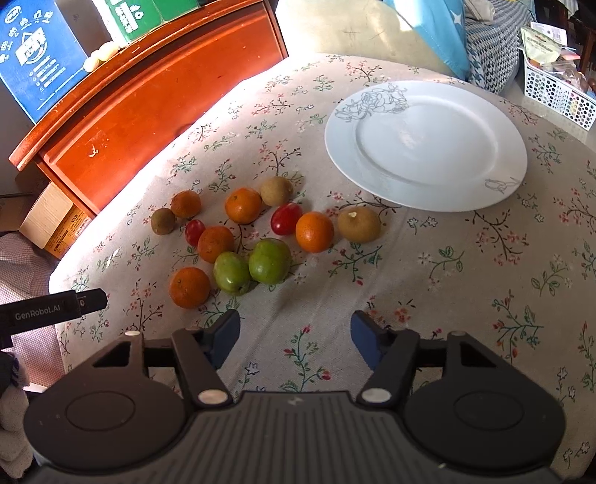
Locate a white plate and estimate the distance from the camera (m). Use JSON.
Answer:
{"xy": [425, 145], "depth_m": 0.231}

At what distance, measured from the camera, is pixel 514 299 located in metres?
0.15

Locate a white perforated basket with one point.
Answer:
[559,97]

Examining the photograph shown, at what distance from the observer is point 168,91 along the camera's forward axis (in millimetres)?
335

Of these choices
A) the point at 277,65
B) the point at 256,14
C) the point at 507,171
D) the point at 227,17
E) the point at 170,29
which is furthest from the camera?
the point at 277,65

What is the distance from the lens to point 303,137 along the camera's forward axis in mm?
287

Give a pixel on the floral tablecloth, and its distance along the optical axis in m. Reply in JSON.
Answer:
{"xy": [466, 283], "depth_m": 0.164}

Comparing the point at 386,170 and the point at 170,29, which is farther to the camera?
the point at 170,29

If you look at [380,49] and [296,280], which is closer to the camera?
[296,280]

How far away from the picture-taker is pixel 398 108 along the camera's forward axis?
0.875ft

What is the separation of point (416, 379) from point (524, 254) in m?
0.13

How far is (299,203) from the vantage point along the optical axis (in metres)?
0.24

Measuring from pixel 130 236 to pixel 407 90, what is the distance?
370 mm

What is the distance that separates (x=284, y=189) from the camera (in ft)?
0.76

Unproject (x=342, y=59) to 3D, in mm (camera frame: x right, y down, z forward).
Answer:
(78, -304, 360)

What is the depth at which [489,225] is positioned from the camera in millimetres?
180

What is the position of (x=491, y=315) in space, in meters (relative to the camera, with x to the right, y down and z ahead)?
(0.131, 0.043, 0.146)

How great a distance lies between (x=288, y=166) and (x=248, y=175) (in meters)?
0.04

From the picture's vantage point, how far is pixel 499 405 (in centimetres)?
4.3

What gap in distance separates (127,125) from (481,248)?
444mm
